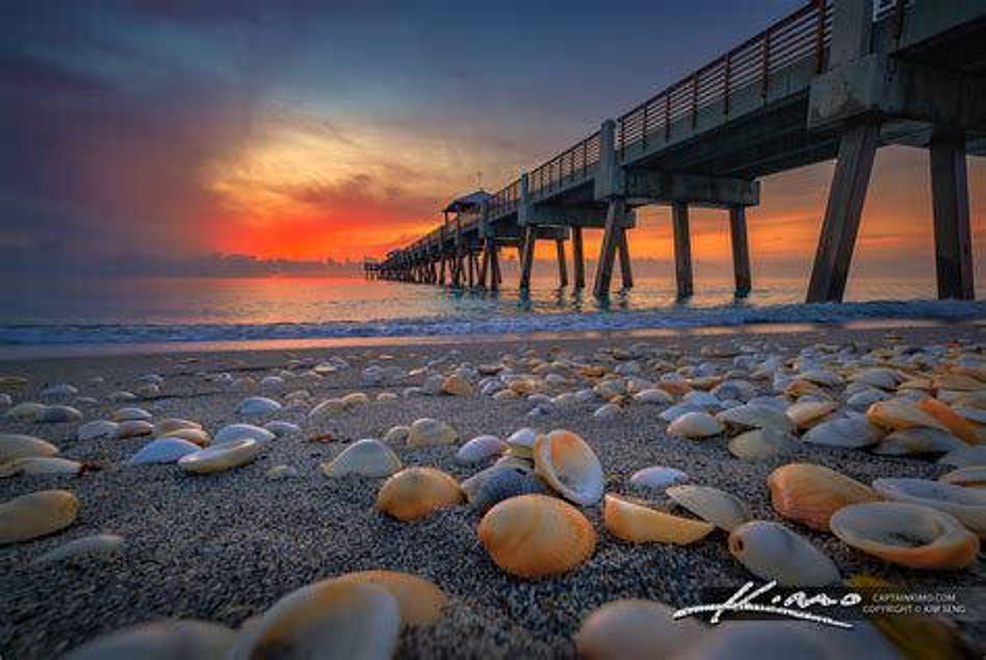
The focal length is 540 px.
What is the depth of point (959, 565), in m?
0.180
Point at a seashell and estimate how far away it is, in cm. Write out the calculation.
Location: (907, 536)
Opposite edges: (833, 519), (978, 550)
Span in the image = sqrt((978 - 833)**2 + (550 - 519)**2) = 148 px
True span ~ 5.3 cm
Depth = focal length * true span / span in the image = 540 * 5.3 / 148 = 19.3 cm
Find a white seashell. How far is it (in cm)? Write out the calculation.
Location: (781, 556)
Opposite edges: (731, 534), (839, 579)
Span in the image = sqrt((839 - 731)**2 + (579 - 534)**2) = 117 px
True span ~ 4.0 cm
Depth = focal length * true span / span in the image = 540 * 4.0 / 117 = 18.5 cm
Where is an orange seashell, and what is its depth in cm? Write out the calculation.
Location: (537, 536)
Opposite edges: (479, 531), (595, 540)
Span in the image = sqrt((595 - 479)**2 + (540 - 531)**2) = 116 px
True span ~ 4.4 cm
Depth = focal length * true span / span in the image = 540 * 4.4 / 116 = 20.5 cm
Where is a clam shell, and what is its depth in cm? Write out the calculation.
Location: (325, 625)
Opposite edges: (236, 642), (400, 613)
Span in the image = sqrt((400 - 236)**2 + (642 - 613)**2) = 167 px
True span ~ 4.7 cm
Depth = focal length * true span / span in the image = 540 * 4.7 / 167 = 15.2 cm
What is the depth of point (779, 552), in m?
0.188
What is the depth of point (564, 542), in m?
0.202
